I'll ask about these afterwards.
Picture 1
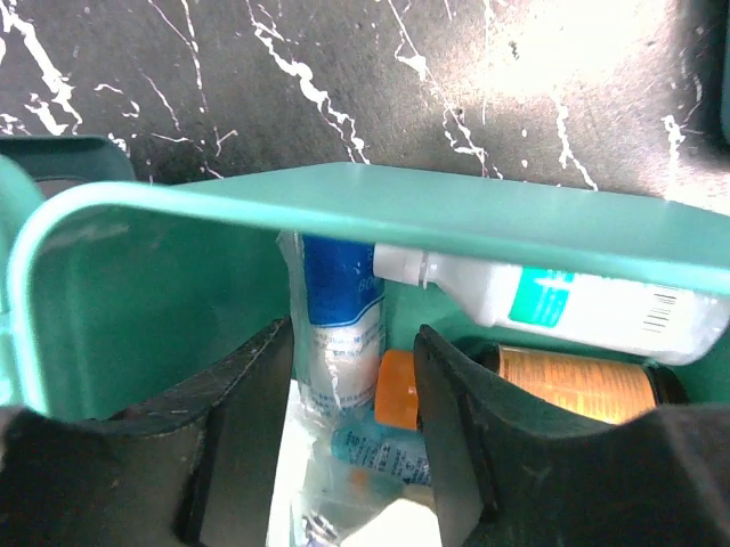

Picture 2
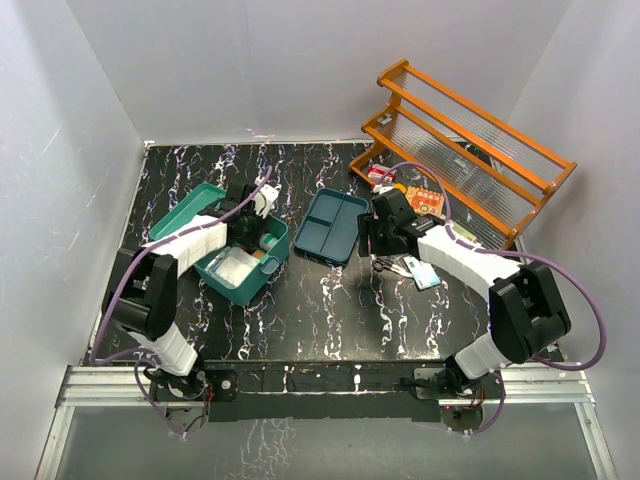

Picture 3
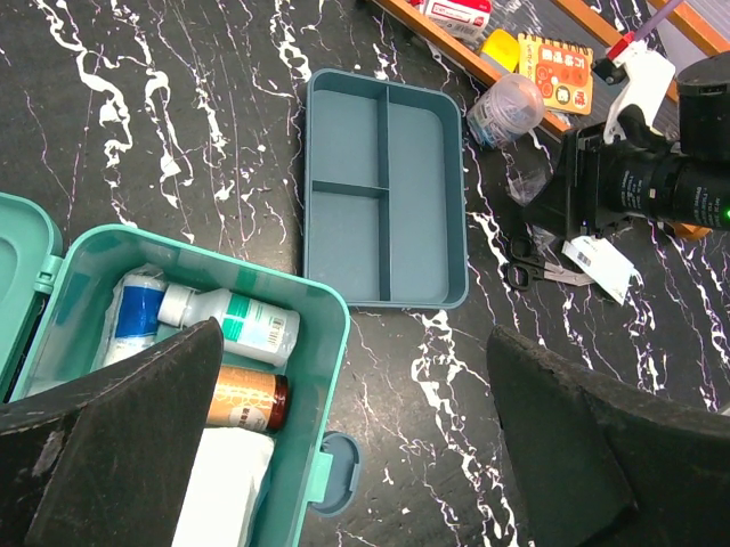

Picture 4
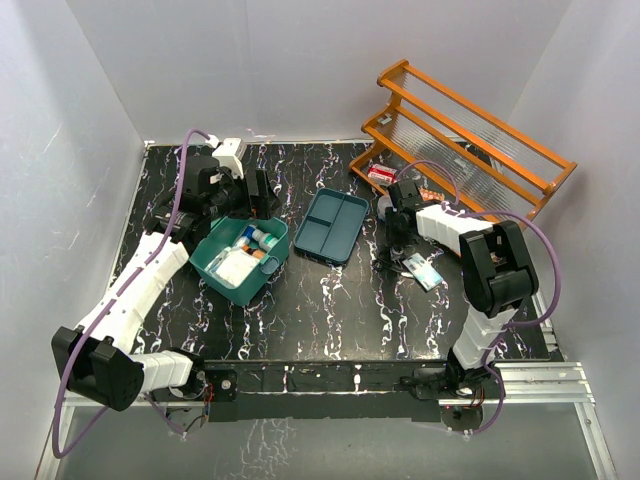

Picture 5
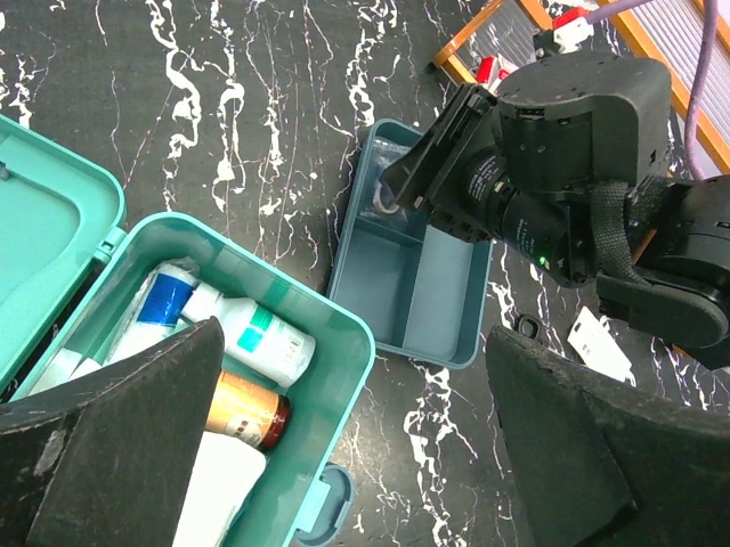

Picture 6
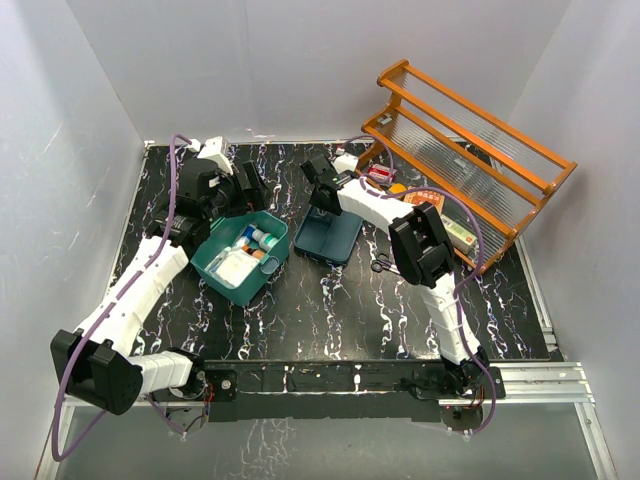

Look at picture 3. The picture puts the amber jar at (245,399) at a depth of 31.7 cm.
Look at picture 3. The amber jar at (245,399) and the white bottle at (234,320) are 5.7 cm apart.
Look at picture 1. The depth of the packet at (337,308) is 15.3 cm.
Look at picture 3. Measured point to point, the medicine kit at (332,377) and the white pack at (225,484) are 9.8 cm apart.
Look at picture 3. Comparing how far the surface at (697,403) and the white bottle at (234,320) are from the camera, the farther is the surface at (697,403).
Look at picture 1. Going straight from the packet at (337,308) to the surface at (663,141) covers 12.3 cm.
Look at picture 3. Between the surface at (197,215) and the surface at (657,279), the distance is 53.2 cm.
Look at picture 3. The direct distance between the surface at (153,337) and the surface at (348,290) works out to 16.4 cm.
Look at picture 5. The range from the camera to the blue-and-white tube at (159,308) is 31.0 cm.
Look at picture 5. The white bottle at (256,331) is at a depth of 32.8 cm.
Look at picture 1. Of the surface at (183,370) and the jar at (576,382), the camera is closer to the surface at (183,370).
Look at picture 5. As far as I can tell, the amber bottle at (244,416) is 31.4 cm from the camera.
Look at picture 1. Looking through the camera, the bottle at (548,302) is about 12.8 cm away.
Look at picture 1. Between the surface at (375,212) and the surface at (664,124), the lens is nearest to the surface at (375,212).
